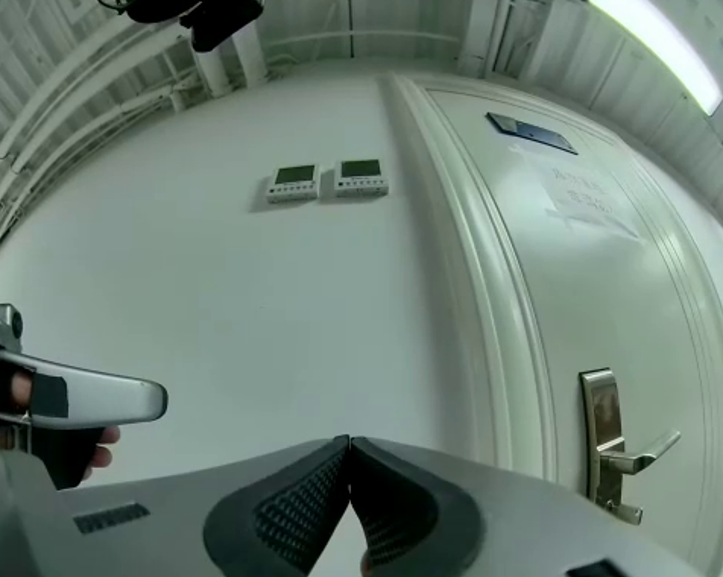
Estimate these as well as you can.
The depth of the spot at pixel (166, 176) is 44.8 cm.
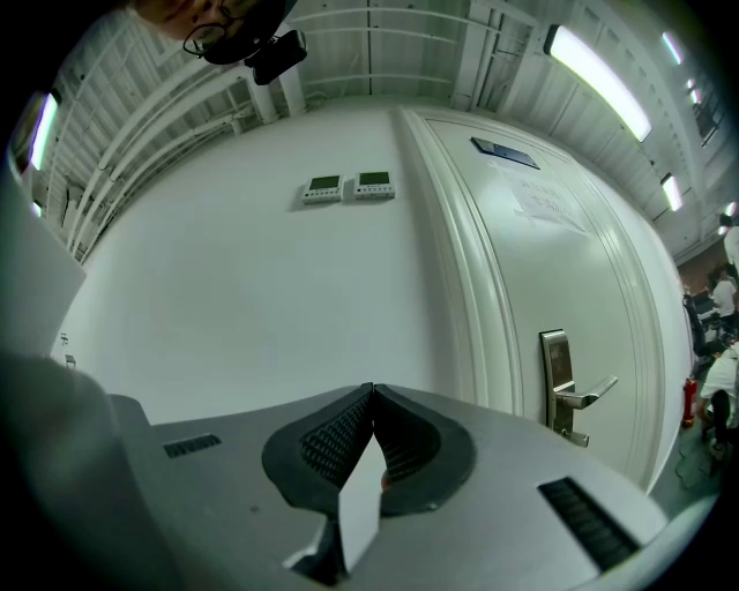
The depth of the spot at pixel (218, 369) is 22.8 cm.
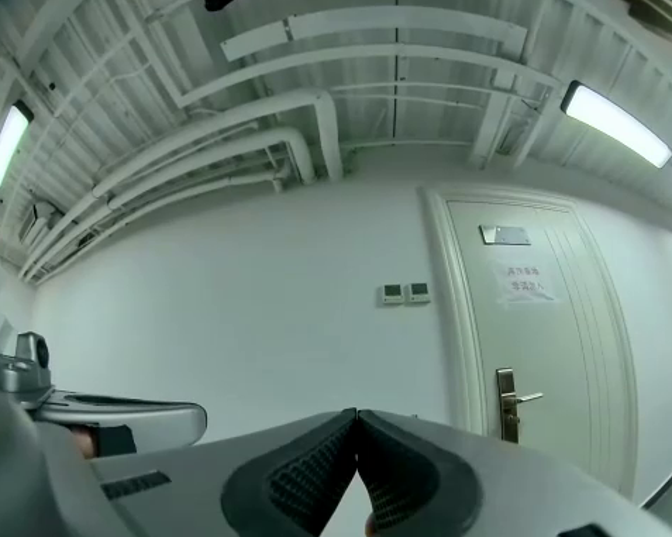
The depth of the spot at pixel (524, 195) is 105.0 cm.
